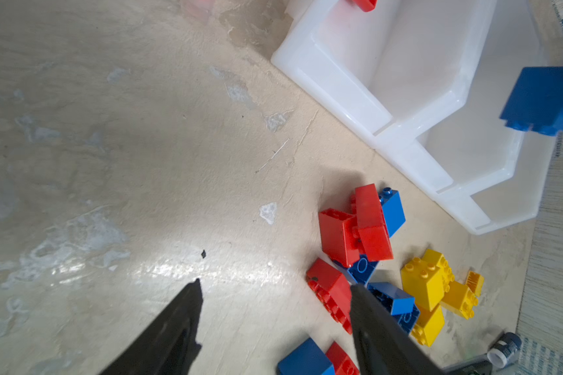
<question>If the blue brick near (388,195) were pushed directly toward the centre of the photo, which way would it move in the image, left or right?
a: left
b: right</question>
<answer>a: left</answer>
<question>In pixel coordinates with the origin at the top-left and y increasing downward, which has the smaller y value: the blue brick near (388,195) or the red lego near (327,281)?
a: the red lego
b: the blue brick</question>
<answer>b: the blue brick</answer>
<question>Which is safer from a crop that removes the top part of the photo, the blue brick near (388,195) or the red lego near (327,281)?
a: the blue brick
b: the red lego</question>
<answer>b: the red lego</answer>
